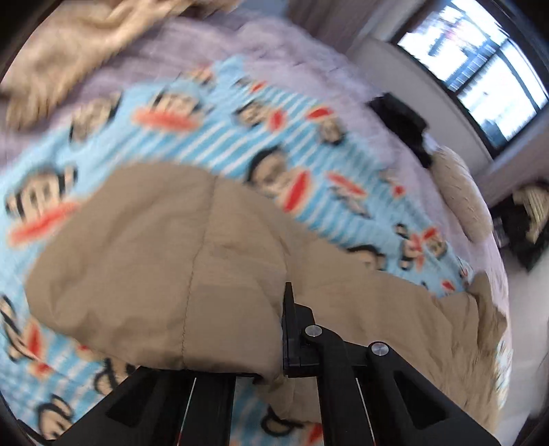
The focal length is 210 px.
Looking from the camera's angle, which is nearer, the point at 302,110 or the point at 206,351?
the point at 206,351

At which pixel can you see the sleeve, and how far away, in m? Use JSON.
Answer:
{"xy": [165, 260], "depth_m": 0.089}

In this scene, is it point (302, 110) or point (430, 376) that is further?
point (302, 110)

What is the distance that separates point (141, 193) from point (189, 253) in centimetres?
5.4

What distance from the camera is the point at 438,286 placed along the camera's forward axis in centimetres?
26.6

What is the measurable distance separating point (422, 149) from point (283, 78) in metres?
0.48

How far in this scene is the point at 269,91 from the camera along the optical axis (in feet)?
0.84

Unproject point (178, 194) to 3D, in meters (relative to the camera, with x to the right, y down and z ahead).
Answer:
(-0.062, -0.026, 0.121)

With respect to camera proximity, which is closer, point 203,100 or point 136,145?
point 136,145

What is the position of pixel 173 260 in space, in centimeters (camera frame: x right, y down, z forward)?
(-4.8, 1.2, 9.1)

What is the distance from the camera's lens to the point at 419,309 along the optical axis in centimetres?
19.3

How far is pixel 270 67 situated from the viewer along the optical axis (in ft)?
1.40

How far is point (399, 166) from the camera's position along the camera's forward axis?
0.40 metres

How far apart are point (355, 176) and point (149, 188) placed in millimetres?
252

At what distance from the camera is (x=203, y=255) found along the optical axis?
9.9cm

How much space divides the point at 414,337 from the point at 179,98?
1.162 ft

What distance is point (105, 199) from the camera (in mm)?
98

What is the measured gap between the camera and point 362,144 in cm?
28.3
